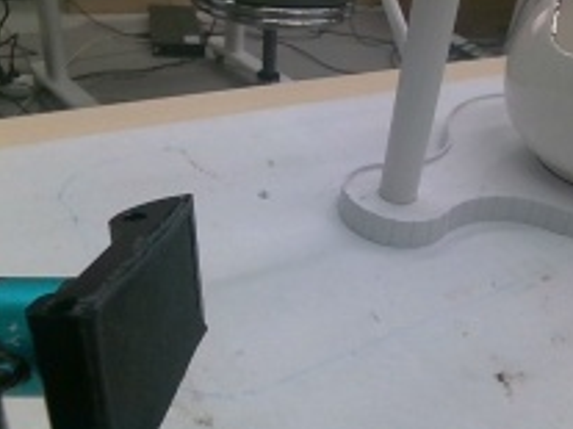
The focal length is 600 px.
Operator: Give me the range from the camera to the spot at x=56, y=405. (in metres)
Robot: 0.073 m
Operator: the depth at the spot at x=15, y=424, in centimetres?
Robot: 19.9 cm
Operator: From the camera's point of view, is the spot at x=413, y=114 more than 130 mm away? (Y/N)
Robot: Y
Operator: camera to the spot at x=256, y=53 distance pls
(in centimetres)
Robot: 213.2 cm
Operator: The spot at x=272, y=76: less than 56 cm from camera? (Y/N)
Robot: N
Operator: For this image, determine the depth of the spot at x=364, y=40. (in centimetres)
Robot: 242.4 cm
